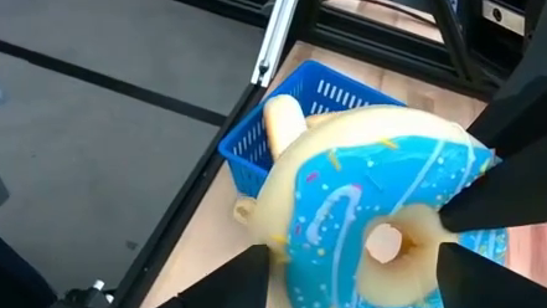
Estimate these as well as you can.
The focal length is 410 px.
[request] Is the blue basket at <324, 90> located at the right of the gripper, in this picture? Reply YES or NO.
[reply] NO
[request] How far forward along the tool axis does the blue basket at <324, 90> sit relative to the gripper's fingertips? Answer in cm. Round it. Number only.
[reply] 31
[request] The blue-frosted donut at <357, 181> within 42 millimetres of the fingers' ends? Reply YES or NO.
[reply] YES
